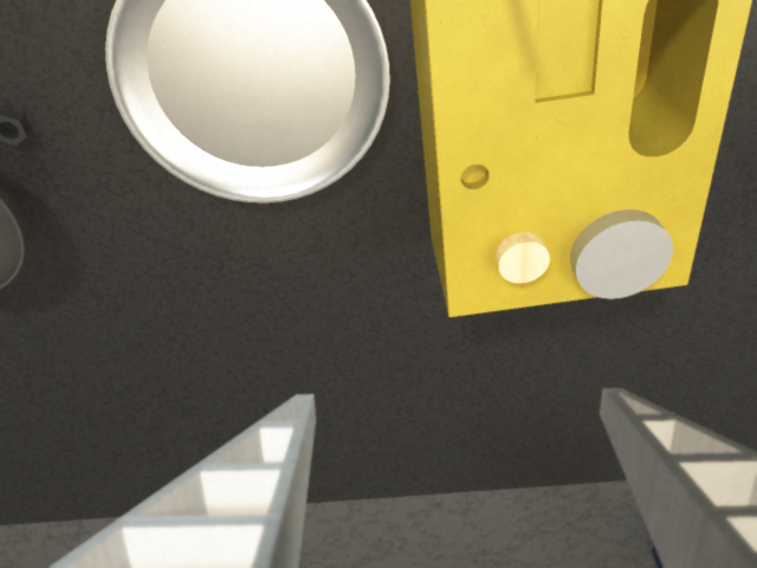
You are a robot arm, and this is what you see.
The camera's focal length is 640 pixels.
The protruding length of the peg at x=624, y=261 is 0.01 metres.
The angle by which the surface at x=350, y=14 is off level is 21 deg.
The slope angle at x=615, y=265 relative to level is 0 deg.
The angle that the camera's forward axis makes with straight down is 39 deg.
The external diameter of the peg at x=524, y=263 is 0.03 metres.
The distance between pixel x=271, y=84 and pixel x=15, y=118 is 0.14 metres.
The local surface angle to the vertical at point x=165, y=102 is 89 deg.
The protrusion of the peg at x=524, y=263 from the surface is 0.01 metres.
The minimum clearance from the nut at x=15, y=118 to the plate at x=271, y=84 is 0.06 metres.
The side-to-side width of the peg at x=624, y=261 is 0.05 metres.
